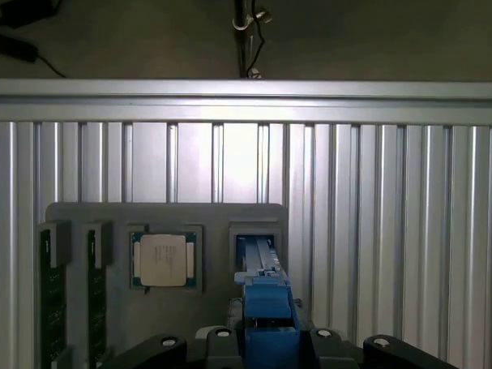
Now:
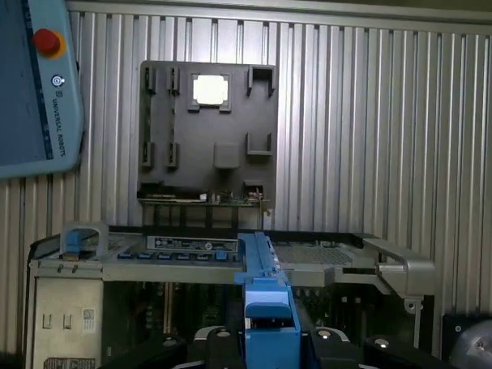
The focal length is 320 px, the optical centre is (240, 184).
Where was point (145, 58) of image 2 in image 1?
[55, 198]
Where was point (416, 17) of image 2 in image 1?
out of view
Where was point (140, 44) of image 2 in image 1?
[46, 171]
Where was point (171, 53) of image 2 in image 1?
[99, 186]
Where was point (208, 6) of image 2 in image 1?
[161, 98]
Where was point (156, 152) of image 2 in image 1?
[78, 362]
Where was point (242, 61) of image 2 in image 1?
[223, 194]
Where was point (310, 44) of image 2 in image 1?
[344, 157]
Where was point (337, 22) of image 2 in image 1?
[392, 115]
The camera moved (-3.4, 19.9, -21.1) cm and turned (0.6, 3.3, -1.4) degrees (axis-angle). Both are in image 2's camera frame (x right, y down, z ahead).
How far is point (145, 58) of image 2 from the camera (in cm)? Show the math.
Same point in image 1: (55, 198)
Lens distortion: small
Corrected for the turn = (55, 198) rotated by (-0.6, -3.3, 1.4) degrees = (29, 197)
Parallax in y = 197 - 58 = 139 px
Pixels from centre = 197 - 184 = 13 px
Depth = (focal length · move down - pixels from centre · move ahead) / parallax = (320 · 19.9 - 13 · (-21.1)) / 139 = (6368 - (-274.3)) / 139 = 6642.3 / 139 = 47.8 cm
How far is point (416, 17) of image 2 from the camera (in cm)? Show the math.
Same point in image 1: out of view, so can't triangulate
Estimated depth ≈ 50.4 cm
